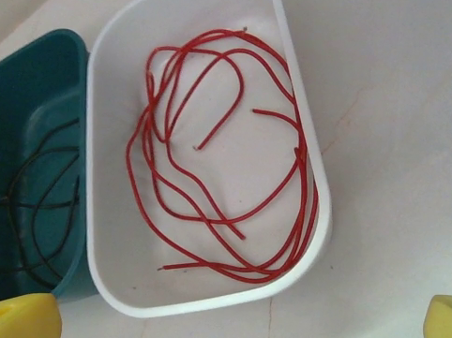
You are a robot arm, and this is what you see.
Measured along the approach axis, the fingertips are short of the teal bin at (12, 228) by 0.23 m.
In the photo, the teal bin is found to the left of the gripper.
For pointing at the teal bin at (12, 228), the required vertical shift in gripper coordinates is down.
